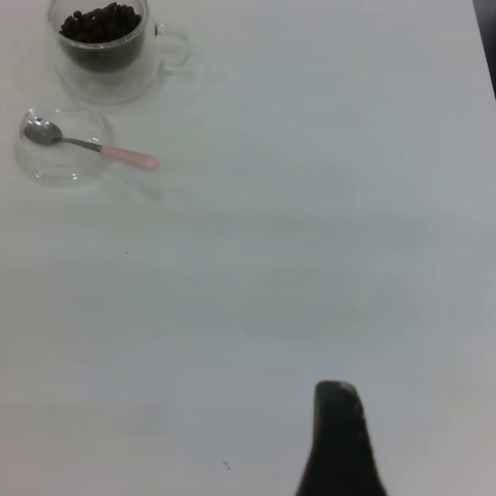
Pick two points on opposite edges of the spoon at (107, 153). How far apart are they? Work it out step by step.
Physical size ≈ 12.5 cm
Endpoints: (25, 126), (153, 169)
Size in pixels = √((153 - 25)² + (169 - 126)²) = 135 px
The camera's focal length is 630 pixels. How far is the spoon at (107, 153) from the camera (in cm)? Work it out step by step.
Depth = focal length · physical size / size in pixels = 630 · 12.5 / 135 = 58.3 cm
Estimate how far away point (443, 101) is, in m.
0.606
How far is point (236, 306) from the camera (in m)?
0.499
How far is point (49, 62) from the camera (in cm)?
61.1
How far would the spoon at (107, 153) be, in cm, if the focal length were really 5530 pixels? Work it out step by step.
Depth = focal length · physical size / size in pixels = 5530 · 12.5 / 135 = 512.0 cm
